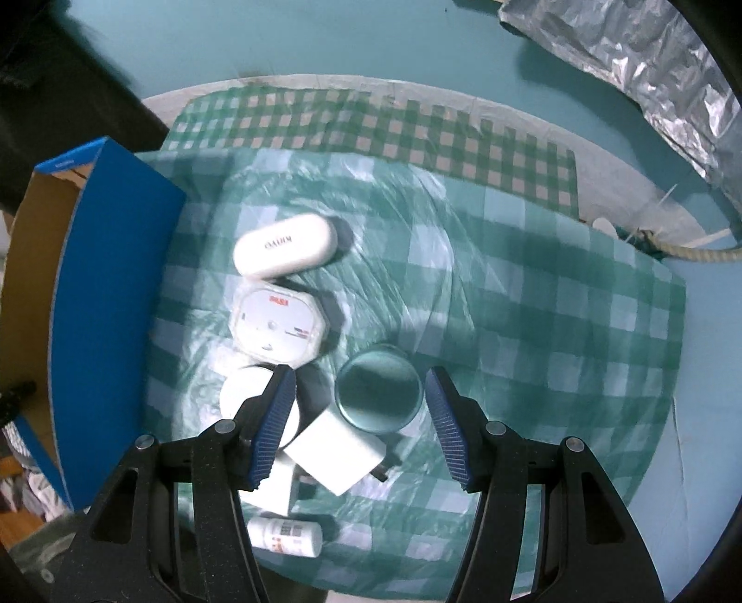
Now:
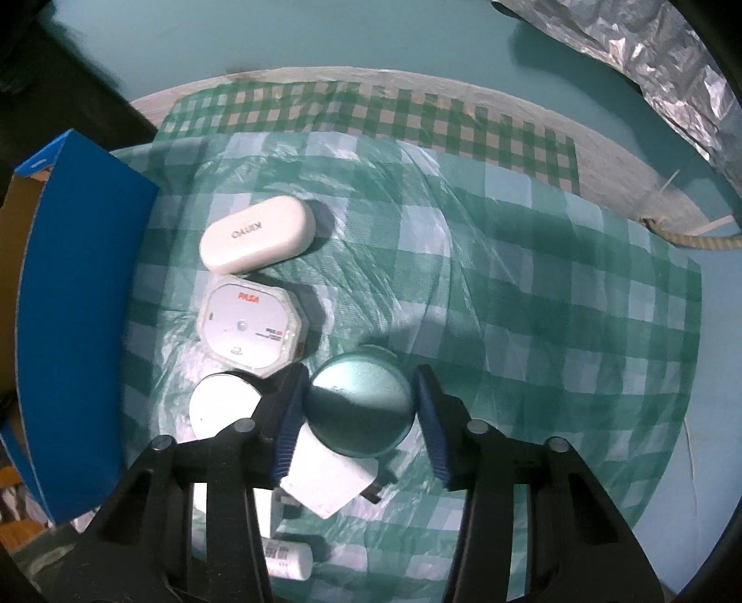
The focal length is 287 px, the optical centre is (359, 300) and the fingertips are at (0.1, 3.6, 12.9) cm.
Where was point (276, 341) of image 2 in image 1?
[303, 339]
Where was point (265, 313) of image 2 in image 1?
[293, 314]
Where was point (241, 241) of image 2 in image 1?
[273, 252]
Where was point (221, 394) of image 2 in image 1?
[252, 384]
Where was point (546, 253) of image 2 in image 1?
[536, 268]
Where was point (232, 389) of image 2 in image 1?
[262, 379]
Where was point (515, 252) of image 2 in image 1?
[508, 267]
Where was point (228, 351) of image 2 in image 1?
[259, 347]
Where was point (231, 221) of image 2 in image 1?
[264, 233]
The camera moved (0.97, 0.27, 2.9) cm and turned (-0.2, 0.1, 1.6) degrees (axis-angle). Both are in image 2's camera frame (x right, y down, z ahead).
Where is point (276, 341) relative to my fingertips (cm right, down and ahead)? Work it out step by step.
Match in image 1: (303, 339)
Lens distortion: small
Without the rotation = (303, 339) rotated by (0.2, -0.1, -1.6) degrees = (304, 340)
Parallax in x = 304 - 276 = 28 px
Pixels from centre = 304 - 359 = -55 px
Depth = (focal length * move right - pixels from centre * move ahead) / parallax = (287 * 0.97 - (-55) * 2.9) / 28 = (278.39 - (-159.5)) / 28 = 437.89 / 28 = 15.6 cm
Right of the camera ~ -4.7 cm
Down from the camera ~ 2.3 cm
From the fingertips = (right, down, depth) - fingertips = (-4.7, 2.3, 15.6) - (0.1, 3.6, 12.9) = (-4.8, -1.3, 2.7) cm
Between the fingers? no
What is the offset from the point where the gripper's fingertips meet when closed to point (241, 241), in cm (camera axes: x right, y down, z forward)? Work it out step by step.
Match in image 1: (273, 252)
Lens distortion: too large to triangulate
Estimated depth ~ 15.0 cm
Right of the camera ~ -6.7 cm
Down from the camera ~ -3.3 cm
From the fingertips = (right, down, depth) - fingertips = (-6.7, -3.3, 15.0) - (0.1, 3.6, 12.9) = (-6.8, -6.9, 2.1) cm
Between the fingers? no
